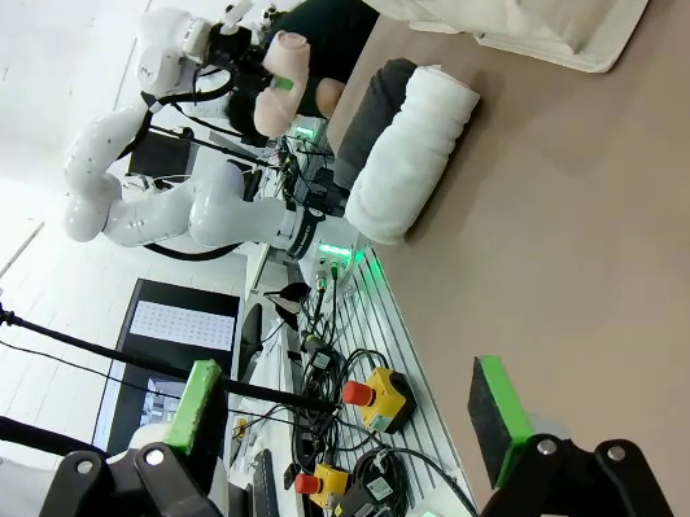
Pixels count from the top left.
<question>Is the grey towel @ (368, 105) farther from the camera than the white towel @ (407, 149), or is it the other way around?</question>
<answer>the grey towel</answer>
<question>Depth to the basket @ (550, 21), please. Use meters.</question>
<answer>approximately 0.297m</answer>
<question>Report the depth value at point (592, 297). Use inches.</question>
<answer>approximately 11.4in</answer>
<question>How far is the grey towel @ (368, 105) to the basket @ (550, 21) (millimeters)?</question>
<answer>approximately 400mm</answer>
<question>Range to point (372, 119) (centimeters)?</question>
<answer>approximately 66.7cm</answer>
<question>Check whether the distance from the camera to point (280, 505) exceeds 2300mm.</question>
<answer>nope</answer>
